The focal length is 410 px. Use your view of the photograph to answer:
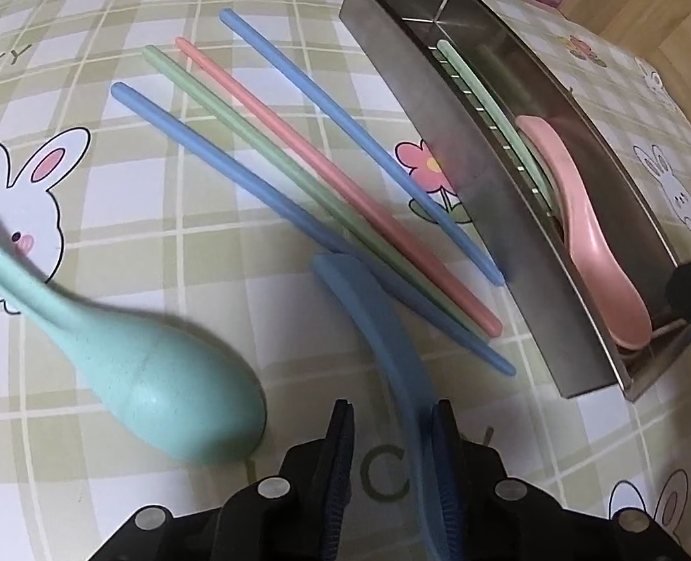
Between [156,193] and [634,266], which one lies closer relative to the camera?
[156,193]

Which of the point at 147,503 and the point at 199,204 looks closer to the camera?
the point at 147,503

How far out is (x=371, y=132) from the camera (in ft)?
0.637

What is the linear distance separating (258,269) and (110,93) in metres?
0.127

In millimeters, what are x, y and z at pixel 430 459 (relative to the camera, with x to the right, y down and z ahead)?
(28, 61, 128)

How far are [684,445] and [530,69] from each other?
24.7 centimetres

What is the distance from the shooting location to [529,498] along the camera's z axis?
0.219 feet

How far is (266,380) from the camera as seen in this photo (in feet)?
0.434

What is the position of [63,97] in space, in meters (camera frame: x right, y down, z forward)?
(-0.148, -0.095, 0.161)

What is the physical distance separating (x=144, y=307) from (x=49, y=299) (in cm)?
3.8

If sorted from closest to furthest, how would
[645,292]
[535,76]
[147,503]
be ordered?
[147,503], [645,292], [535,76]

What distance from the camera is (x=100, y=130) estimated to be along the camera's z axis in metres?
0.158

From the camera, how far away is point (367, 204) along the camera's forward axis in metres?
0.169

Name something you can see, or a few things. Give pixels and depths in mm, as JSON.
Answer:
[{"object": "blue spoon", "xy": [386, 343], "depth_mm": 138}, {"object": "green spoon", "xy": [146, 368], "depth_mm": 106}, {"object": "tray", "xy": [460, 142], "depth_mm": 174}]

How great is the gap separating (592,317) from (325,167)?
123 millimetres

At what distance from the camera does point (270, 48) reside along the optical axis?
0.199 m

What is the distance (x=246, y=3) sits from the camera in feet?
0.738

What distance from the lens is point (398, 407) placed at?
0.139 meters
